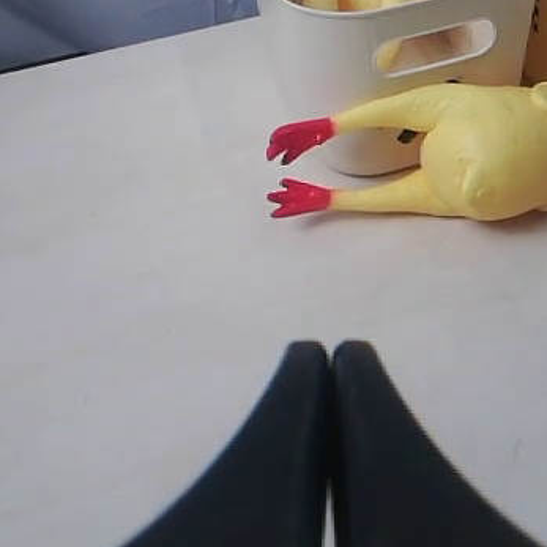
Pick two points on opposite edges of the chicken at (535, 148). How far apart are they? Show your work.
Real span ~ 7.6 cm
Endpoints: (535, 87), (537, 210)
Span in the image = sqrt((537 - 535)**2 + (210 - 87)**2) = 123 px
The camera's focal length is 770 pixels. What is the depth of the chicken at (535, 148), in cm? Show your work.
Depth = focal length * real span / span in the image = 770 * 7.6 / 123 = 47.6 cm
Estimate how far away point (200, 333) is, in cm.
47.1
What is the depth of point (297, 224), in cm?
52.7
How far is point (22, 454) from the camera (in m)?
0.425
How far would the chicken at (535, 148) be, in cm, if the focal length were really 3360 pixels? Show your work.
Depth = focal length * real span / span in the image = 3360 * 7.6 / 123 = 207.6 cm
